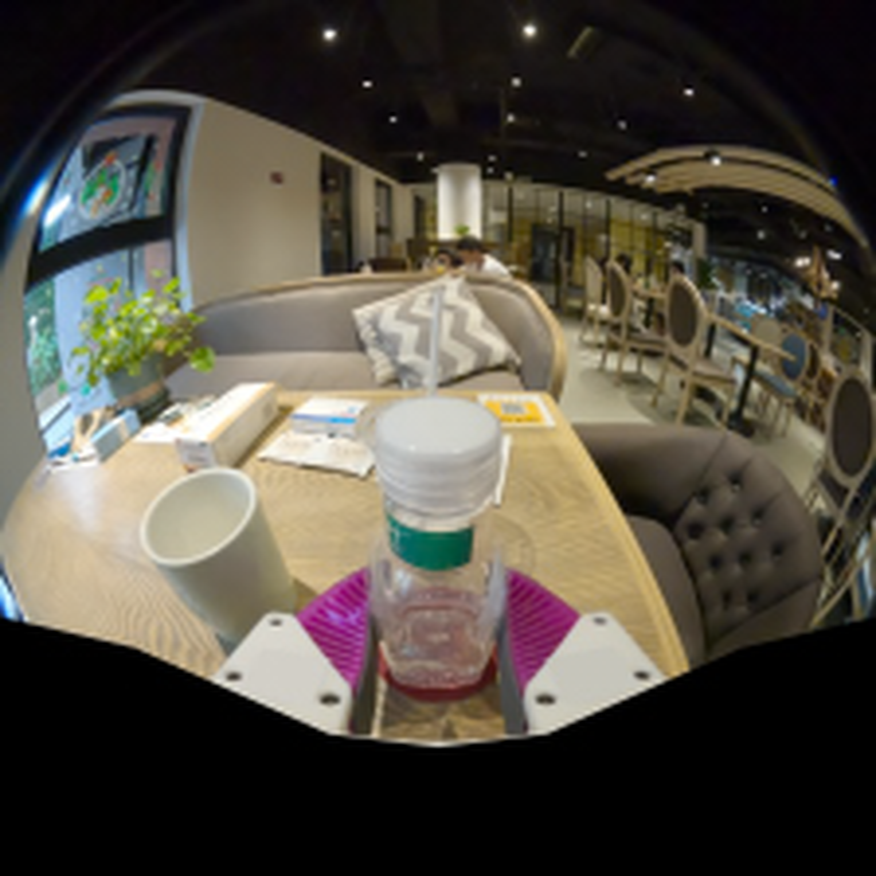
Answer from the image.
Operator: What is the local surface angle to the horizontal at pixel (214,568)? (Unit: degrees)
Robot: 90
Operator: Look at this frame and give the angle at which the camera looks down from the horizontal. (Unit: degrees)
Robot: 32
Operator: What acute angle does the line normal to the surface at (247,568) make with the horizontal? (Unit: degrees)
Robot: 2
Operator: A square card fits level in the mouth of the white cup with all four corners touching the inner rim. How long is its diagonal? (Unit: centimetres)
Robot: 8
